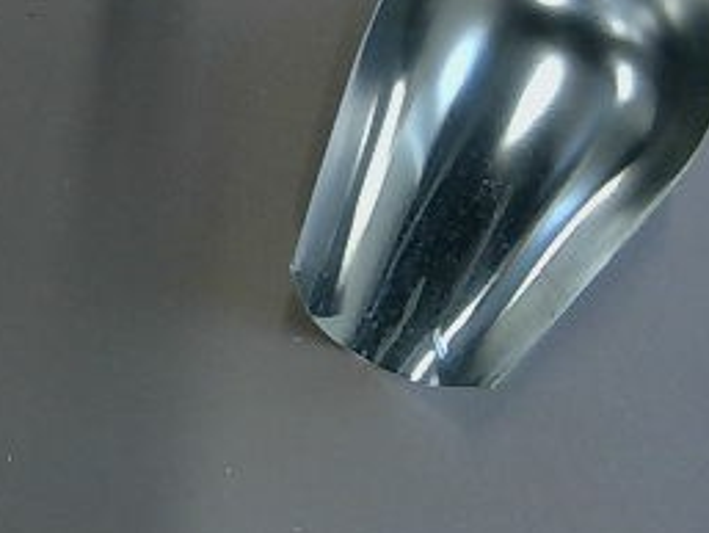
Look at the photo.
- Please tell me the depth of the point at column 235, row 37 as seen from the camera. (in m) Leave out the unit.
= 0.400
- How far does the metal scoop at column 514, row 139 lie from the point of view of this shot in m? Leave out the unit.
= 0.381
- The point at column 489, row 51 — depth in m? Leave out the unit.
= 0.380
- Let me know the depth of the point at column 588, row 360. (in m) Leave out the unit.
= 0.406
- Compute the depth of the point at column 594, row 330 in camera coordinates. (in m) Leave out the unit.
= 0.407
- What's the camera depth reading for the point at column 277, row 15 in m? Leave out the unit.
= 0.402
